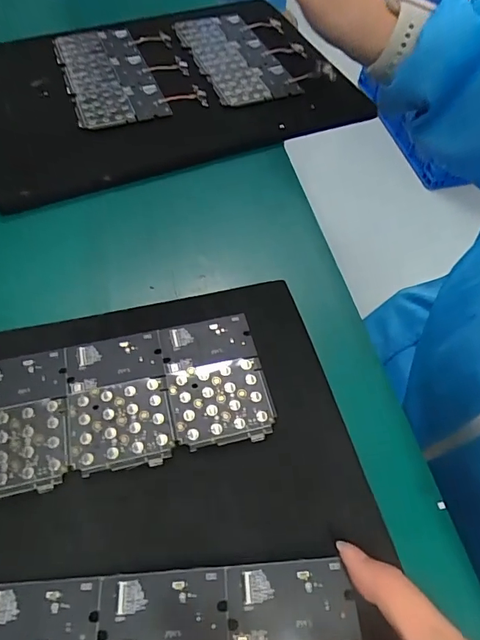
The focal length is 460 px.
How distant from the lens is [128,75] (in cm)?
43.2

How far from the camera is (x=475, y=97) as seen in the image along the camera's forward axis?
0.336m

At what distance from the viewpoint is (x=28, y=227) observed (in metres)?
0.365

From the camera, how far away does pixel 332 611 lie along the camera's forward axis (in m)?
0.197

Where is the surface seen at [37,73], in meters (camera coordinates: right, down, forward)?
(-0.190, -0.230, 0.427)

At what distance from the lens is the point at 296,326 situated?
28.7 cm

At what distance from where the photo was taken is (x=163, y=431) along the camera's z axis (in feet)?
0.812

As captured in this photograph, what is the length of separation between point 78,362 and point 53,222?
0.514ft

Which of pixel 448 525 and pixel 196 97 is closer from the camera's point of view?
pixel 448 525

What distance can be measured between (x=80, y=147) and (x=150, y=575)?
0.316m

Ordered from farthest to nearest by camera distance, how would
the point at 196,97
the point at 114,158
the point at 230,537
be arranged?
the point at 196,97 → the point at 114,158 → the point at 230,537

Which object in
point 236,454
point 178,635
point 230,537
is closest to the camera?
point 178,635

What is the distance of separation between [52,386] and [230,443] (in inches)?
4.15

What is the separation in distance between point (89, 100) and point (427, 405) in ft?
1.221

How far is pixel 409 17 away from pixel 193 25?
0.824 ft

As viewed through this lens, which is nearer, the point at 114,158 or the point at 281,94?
the point at 114,158

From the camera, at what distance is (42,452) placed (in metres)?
0.238

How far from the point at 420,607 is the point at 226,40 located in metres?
0.504

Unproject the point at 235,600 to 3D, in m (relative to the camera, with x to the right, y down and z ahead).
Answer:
(-0.002, 0.123, 0.200)

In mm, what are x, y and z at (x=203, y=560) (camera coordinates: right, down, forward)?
(-17, 111, 210)

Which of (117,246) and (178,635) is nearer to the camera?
(178,635)

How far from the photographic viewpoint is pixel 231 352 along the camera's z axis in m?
0.277

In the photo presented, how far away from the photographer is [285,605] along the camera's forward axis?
199mm
